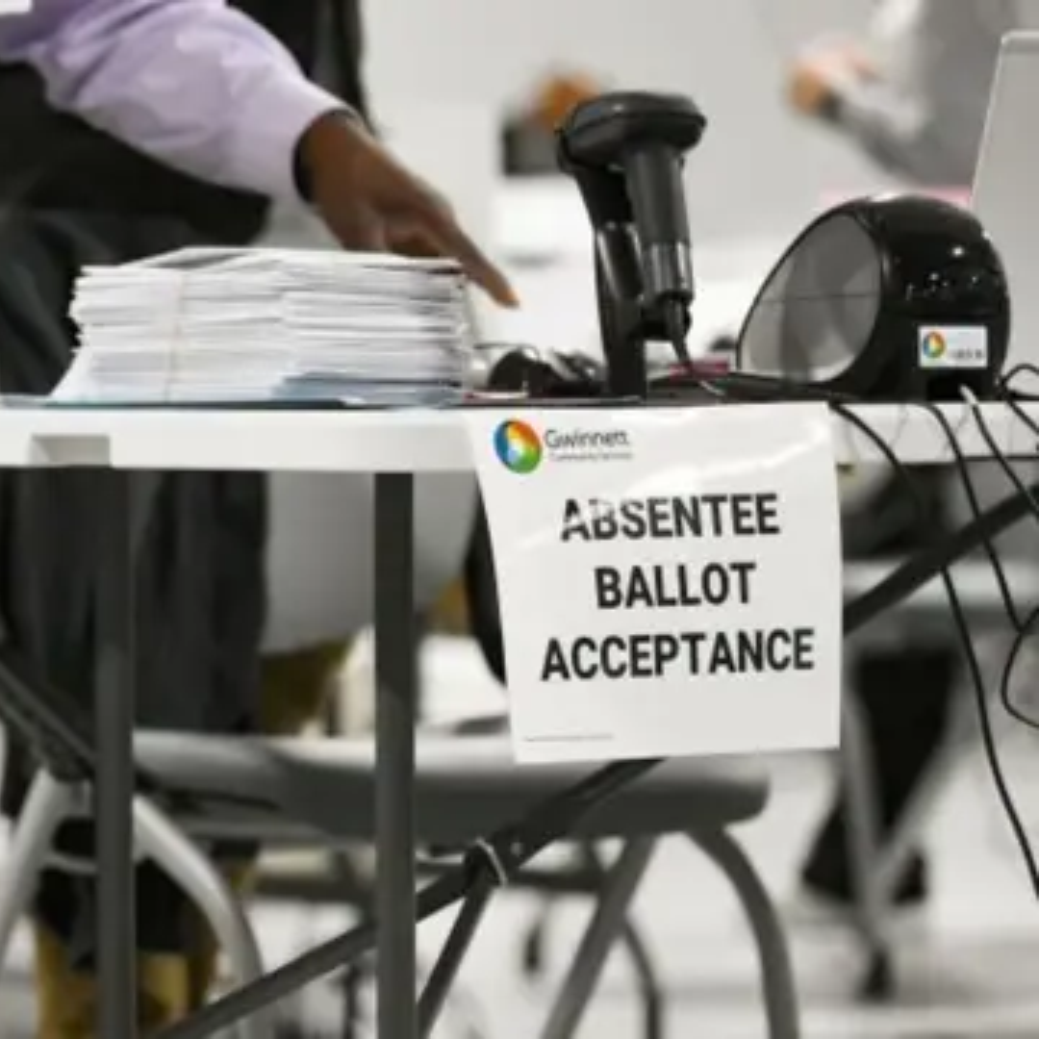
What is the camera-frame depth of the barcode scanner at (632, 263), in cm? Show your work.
Edges: (636, 90), (615, 397)
Real size across the view ≈ 22.4 cm
Size in pixels = √((636 − 615)² + (397 − 90)²) = 308 px
Focal length ≈ 8780 px
Distance = focal length × real size ÷ size in pixels = 8780 × 22.4 ÷ 308 = 638.5 cm
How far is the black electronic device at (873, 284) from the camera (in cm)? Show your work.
Edges: (742, 322), (1011, 320)
Real size across the view ≈ 19.4 cm
Size in pixels = √((1011 − 742)² + (322 − 320)²) = 269 px
Distance = focal length × real size ÷ size in pixels = 8780 × 19.4 ÷ 269 = 633.2 cm
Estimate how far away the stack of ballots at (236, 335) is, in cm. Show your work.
Edges: (75, 325), (475, 325)
Real size across the view ≈ 29.0 cm
Size in pixels = 475 − 75 = 400 px
Distance = focal length × real size ÷ size in pixels = 8780 × 29.0 ÷ 400 = 636.5 cm
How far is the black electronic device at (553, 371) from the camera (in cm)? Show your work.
Edges: (489, 370), (606, 386)
Real size across the view ≈ 8.9 cm
Size in pixels = √((606 − 489)² + (386 − 370)²) = 118 px
Distance = focal length × real size ÷ size in pixels = 8780 × 8.9 ÷ 118 = 662.2 cm
